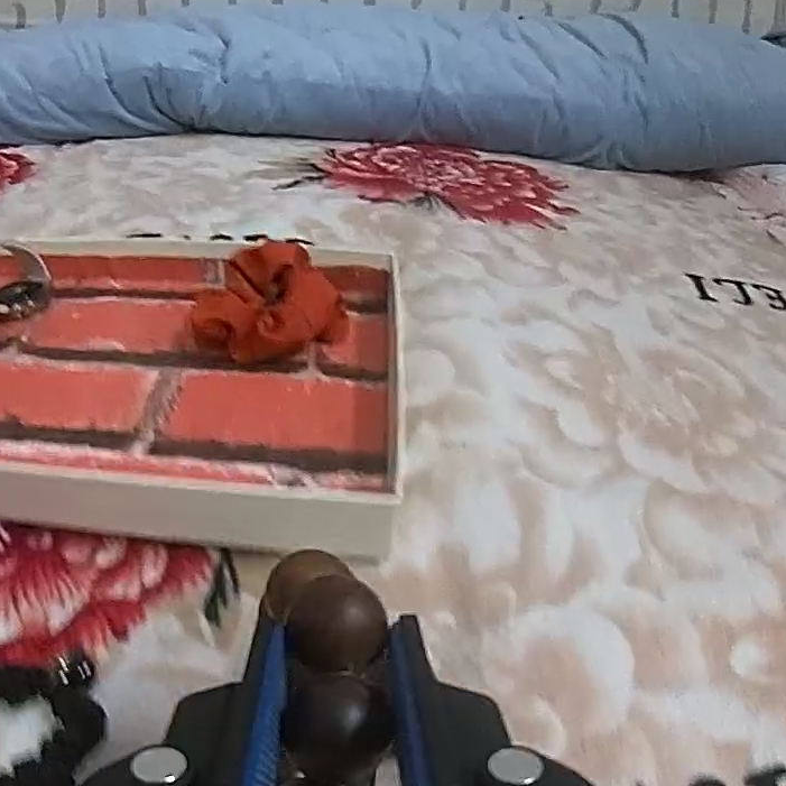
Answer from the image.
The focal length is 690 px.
<question>Tapping the orange scrunchie at 277,303 on its left side as the camera sees it: will that move the orange scrunchie at 277,303 away from the black scrunchie at 47,778?</question>
<answer>Yes.</answer>
<question>If the orange scrunchie at 277,303 were packed so it is in the same image column as the black scrunchie at 47,778, would that mean pushing it right?</question>
<answer>No.</answer>
<question>After turning the picture upside down, would the orange scrunchie at 277,303 end up nearer the bottom edge than the black scrunchie at 47,778?</question>
<answer>Yes.</answer>
<question>If a ripple spread out evenly in all directions from the camera, which object would it pass first, the orange scrunchie at 277,303 or the black scrunchie at 47,778?</question>
<answer>The black scrunchie.</answer>
